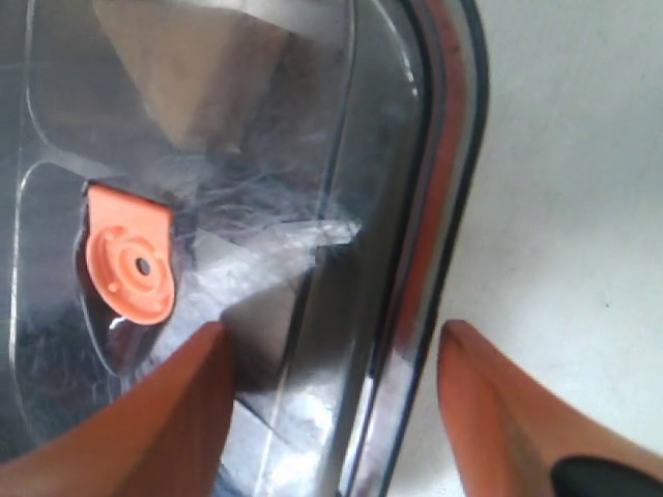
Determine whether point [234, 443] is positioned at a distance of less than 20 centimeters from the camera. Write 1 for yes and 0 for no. 1
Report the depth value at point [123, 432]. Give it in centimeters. It's 7.3 centimeters away.
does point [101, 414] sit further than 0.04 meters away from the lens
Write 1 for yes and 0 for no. 1
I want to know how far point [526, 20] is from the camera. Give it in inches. 5.8 inches from the camera.
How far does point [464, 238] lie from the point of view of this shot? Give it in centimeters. It's about 16.4 centimeters away.
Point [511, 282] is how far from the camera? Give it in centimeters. Roughly 15.8 centimeters from the viewpoint.
